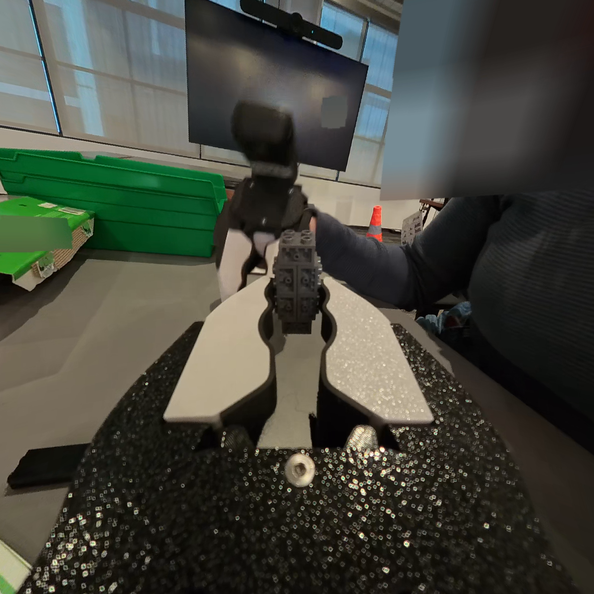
[request] What's the additional depth of the surface at (229,43) compared with the surface at (45,502)?
A: 1.05 meters B: 6.23 meters C: 3.44 meters D: 1.90 meters
[reply] D: 1.90 meters
[request] Can you tell if the surface at (351,190) is more than 7.3 meters away from the camera?
A: Yes B: No
[reply] B: No
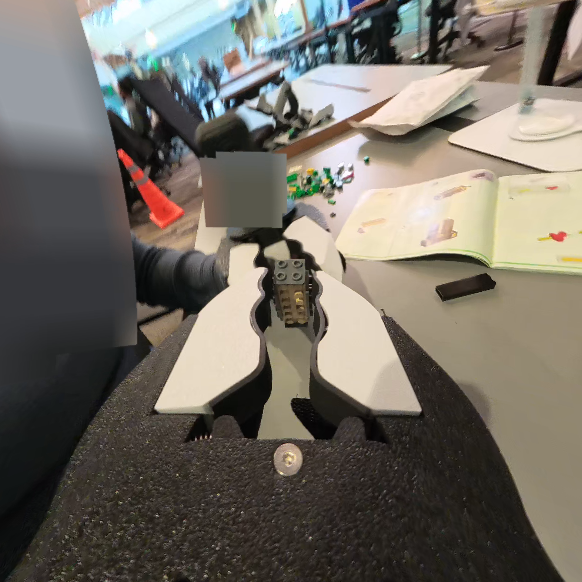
[request] What's the additional depth of the surface at (322,20) compared with the surface at (307,88)?
A: 2.76 meters B: 4.11 meters C: 6.10 meters D: 1.86 meters
[reply] A: 2.76 meters
[request] Can you tell if the surface at (254,403) is more than 0.056 meters away from the camera?
A: No B: Yes
[reply] B: Yes
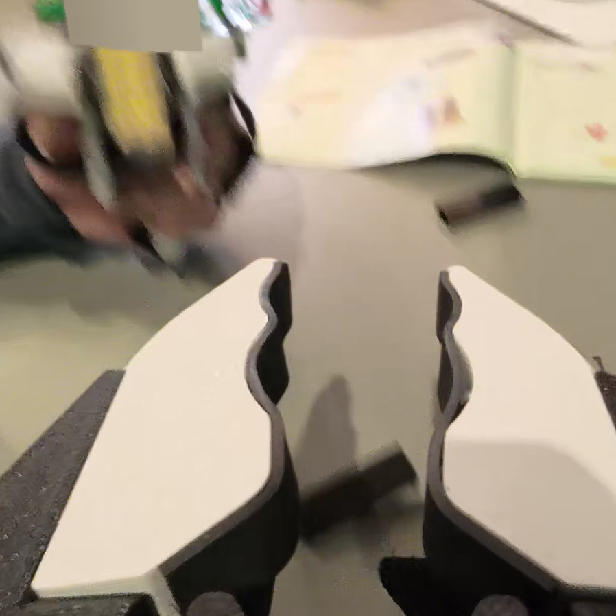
[request] What's the additional depth of the surface at (311,431) compared with the surface at (445,295)?
A: 0.12 meters B: 0.07 meters C: 0.21 meters
[reply] A: 0.12 meters
[request] Can you tell if the surface at (354,205) is more than 0.2 meters away from the camera?
A: No B: Yes
[reply] B: Yes
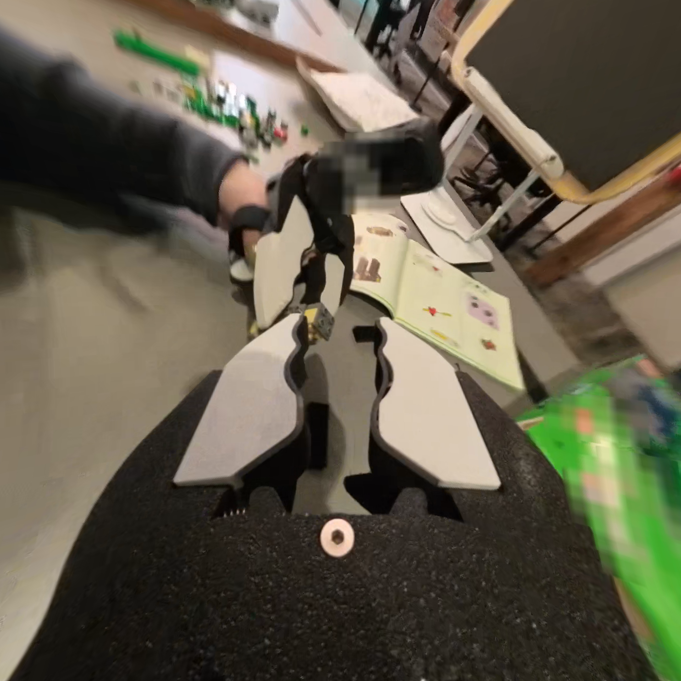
[request] What's the additional depth of the surface at (519,227) compared with the surface at (151,177)?
A: 0.52 meters B: 1.56 meters C: 0.90 meters
[reply] B: 1.56 meters
[request] Can you tell if the surface at (50,298) is more than 0.4 meters away from the camera?
A: No B: Yes
[reply] A: No
